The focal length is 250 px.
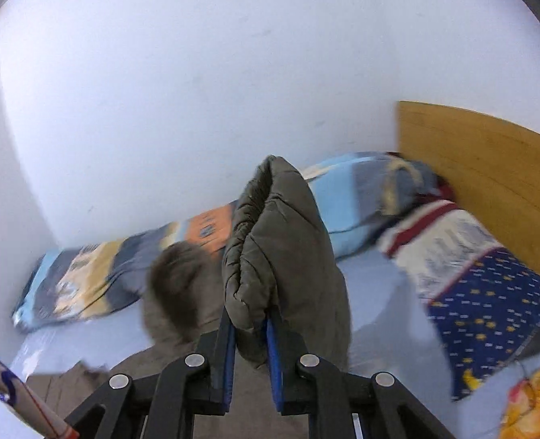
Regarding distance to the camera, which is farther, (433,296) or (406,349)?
(433,296)

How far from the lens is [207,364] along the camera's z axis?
0.07 m

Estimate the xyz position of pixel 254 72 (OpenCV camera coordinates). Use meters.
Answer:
(-0.051, -0.605, 0.884)

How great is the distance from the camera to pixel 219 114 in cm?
94.3

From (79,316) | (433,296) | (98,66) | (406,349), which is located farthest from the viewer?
(98,66)

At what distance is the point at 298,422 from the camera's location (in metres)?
0.31

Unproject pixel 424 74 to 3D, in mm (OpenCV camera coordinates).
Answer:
(640, -608, 730)

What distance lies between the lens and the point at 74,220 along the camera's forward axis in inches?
40.08

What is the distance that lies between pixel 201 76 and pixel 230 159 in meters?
0.39

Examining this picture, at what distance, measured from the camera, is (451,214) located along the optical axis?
592 millimetres

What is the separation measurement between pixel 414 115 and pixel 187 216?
1126 mm

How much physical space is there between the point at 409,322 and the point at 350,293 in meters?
0.17

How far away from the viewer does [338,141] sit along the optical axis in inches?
41.54

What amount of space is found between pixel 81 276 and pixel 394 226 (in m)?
1.14

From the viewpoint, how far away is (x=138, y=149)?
94.4 cm

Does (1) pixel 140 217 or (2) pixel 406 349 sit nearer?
(2) pixel 406 349

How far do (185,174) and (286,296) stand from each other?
3.311ft

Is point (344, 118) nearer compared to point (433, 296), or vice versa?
point (433, 296)

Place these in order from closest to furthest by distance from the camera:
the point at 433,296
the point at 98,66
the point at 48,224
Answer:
the point at 433,296, the point at 98,66, the point at 48,224

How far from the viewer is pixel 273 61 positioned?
0.87 m

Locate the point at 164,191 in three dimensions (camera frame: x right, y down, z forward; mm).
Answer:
(-476, -136, 1048)

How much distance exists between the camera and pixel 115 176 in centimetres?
97.4

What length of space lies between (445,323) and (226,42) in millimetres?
1161
